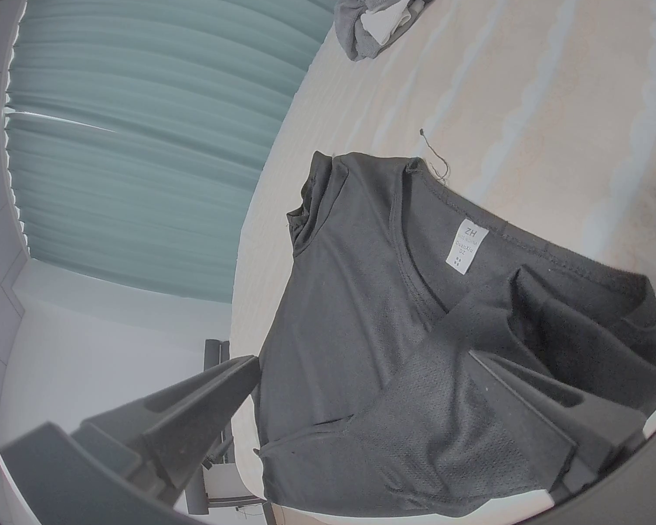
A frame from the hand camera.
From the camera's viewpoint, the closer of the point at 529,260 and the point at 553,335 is the point at 553,335.
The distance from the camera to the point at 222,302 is 2598 mm.
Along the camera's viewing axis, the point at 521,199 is 98 mm out.
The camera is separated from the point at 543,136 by 84 mm.
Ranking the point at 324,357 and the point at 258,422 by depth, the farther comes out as the point at 258,422.
